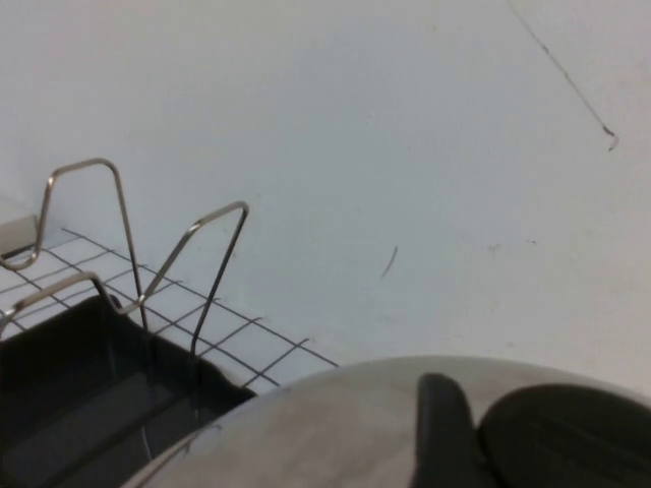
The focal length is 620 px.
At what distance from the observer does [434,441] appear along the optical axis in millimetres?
91

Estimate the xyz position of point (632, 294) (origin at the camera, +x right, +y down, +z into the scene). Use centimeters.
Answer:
(15.4, 1.8, 31.0)

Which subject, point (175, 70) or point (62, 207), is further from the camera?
point (62, 207)

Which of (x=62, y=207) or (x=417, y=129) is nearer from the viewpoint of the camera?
(x=417, y=129)

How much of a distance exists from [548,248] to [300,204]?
18.5cm

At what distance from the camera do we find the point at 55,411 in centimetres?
41.8

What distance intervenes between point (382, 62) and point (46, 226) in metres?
0.481

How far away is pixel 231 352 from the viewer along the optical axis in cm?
47.9

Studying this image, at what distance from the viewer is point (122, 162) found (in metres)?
0.574

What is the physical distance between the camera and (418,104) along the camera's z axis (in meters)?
0.341

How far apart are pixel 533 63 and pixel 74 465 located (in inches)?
13.50

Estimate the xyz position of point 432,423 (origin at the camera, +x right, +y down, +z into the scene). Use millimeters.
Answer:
(17, 26, 96)

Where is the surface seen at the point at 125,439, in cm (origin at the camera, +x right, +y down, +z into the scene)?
(-12.9, 11.9, 40.5)

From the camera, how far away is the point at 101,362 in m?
0.462

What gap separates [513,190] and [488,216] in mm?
19

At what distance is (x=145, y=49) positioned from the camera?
49.6 cm

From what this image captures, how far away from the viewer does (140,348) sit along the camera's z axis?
0.453 meters

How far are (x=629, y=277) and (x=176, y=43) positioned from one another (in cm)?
35.2

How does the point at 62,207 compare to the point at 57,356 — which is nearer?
the point at 57,356

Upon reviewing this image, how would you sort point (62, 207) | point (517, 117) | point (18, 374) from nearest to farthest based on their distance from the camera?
1. point (517, 117)
2. point (18, 374)
3. point (62, 207)

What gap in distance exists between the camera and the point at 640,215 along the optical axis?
291mm

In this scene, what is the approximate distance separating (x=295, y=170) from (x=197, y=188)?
0.118m

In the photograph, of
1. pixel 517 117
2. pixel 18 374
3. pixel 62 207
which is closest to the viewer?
pixel 517 117
